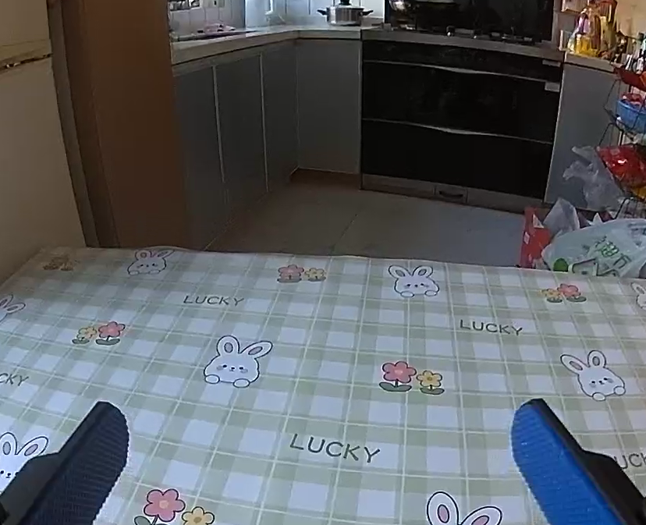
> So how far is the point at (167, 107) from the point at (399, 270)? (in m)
roughly 0.777 meters
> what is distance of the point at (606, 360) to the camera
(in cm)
roughly 57.4 centimeters
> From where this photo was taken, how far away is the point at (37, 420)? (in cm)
roughly 48.9 centimeters
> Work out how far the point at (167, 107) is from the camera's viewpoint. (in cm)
roughly 116.6 centimeters
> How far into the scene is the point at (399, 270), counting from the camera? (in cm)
roughly 78.7 centimeters
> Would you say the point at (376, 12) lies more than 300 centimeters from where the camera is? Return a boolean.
false
